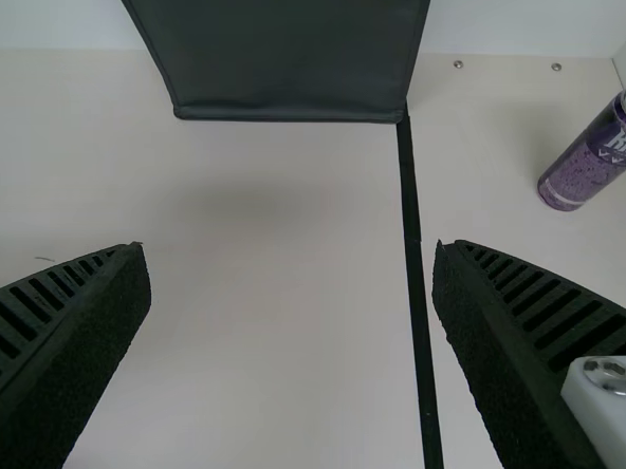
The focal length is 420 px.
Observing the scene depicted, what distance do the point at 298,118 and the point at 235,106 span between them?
8.2 centimetres

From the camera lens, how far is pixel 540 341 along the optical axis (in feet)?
0.246

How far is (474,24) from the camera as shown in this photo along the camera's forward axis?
547 mm

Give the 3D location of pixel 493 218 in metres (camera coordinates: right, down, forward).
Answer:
(0.212, -0.019, 0.481)

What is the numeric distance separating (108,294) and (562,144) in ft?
1.914

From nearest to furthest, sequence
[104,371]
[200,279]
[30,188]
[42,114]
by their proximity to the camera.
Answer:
[104,371] → [200,279] → [30,188] → [42,114]

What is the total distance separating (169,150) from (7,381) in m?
0.490

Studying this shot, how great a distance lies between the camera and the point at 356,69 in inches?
18.31

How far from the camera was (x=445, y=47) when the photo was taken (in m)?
0.582

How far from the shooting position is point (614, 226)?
0.479 m

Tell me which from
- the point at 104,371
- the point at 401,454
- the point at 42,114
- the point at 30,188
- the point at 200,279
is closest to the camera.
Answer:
the point at 104,371

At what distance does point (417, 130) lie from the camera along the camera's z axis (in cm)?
53.3

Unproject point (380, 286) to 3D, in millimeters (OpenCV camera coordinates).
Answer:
(73, 56, 448)

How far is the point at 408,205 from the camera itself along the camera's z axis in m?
0.488

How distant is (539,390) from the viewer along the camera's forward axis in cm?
6.5

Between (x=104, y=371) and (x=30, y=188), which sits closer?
(x=104, y=371)

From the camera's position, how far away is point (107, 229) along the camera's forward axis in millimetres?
477

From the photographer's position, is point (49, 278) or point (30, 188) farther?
point (30, 188)

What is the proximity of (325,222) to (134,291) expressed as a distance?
0.379 meters

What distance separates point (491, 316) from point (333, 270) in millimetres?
375

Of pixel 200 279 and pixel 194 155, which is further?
pixel 194 155

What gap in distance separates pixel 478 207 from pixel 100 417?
456 mm

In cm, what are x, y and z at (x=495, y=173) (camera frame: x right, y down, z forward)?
(22.6, -7.5, 50.7)
